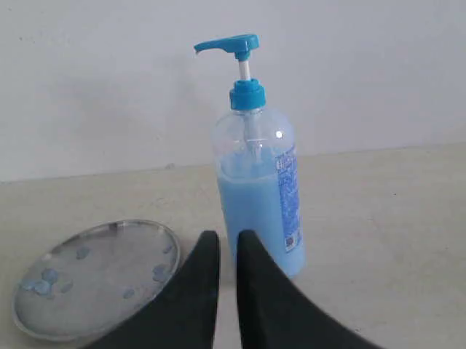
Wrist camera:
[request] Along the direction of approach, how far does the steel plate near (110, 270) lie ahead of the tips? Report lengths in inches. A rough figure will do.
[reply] 12
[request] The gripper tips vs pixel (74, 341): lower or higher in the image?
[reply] higher
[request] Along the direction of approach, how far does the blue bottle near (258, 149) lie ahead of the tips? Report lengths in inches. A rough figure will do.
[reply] 9
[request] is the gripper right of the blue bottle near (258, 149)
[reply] no
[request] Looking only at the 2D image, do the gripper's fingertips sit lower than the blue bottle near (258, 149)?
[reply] yes
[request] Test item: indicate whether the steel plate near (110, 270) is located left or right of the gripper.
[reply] left
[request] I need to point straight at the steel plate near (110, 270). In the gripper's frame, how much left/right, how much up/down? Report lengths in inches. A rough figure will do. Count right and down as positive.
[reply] -6, 9
